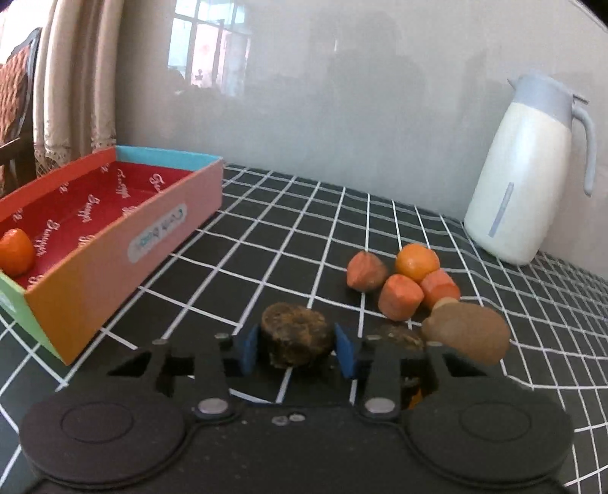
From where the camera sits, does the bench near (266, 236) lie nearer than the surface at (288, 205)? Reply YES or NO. YES
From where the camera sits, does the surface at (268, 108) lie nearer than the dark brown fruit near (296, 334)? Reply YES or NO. NO
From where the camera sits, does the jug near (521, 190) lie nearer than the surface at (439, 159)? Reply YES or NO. YES
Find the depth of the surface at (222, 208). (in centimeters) 30.1
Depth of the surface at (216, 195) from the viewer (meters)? 0.278
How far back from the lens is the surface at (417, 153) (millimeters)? 382
